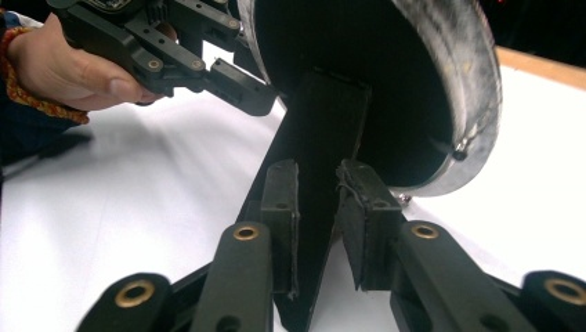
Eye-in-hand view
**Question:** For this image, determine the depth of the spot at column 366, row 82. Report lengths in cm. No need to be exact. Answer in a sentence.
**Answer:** That's 13 centimeters.

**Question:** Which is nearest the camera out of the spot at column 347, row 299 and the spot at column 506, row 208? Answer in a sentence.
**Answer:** The spot at column 347, row 299 is closer to the camera.

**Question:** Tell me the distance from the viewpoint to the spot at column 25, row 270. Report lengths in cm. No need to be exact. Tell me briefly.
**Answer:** 19 centimeters.

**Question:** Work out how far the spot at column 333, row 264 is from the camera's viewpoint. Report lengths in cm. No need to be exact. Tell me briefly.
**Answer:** Approximately 19 centimeters.

